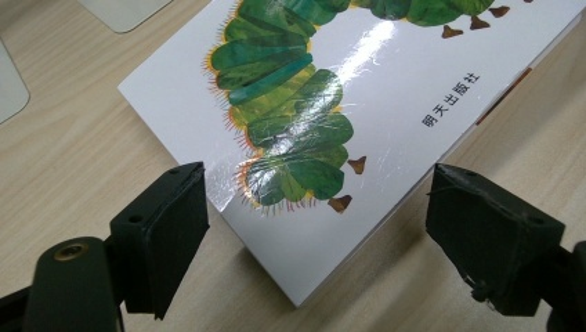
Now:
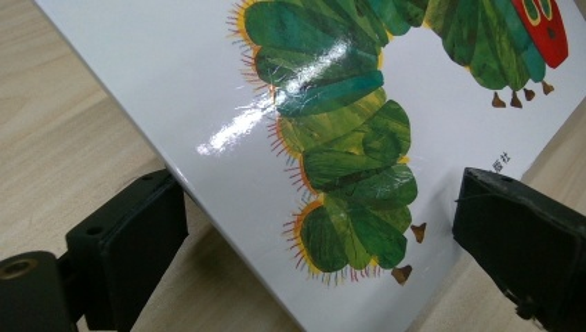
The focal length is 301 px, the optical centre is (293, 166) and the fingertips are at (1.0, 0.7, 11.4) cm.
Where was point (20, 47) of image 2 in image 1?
[73, 79]
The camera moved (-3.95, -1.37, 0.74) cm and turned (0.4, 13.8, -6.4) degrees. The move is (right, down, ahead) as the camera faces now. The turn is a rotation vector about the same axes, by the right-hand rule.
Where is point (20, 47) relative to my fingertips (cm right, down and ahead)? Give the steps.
In image 1: (73, 79)
Lens distortion: small
With the camera's turn undone = (73, 79) rotated by (-0.4, -13.8, 6.4) degrees = (-49, 25)
Parallax in x = -49 - 20 = -69 px
Pixels from centre = -49 - 293 = -342 px
Depth = (focal length * move right - pixels from centre * move ahead) / parallax = (301 * (-3.95) - (-342) * 0.74) / (-69) = (-1188.95 - (-253.08)) / (-69) = -935.87 / (-69) = 13.6 cm
Right of the camera = (x - centre x) * depth / focal length = (20 - 293) * 13.6 / 301 = -12.3 cm
Down from the camera = (y - centre y) * depth / focal length = (47 - 166) * 13.6 / 301 = -5.4 cm
From the fingertips = (right, down, depth) - fingertips = (-12.3, -5.4, 13.6) - (1.0, 0.7, 11.4) = (-13.3, -6.1, 2.2) cm
Would closing now pinch that exact spot? no
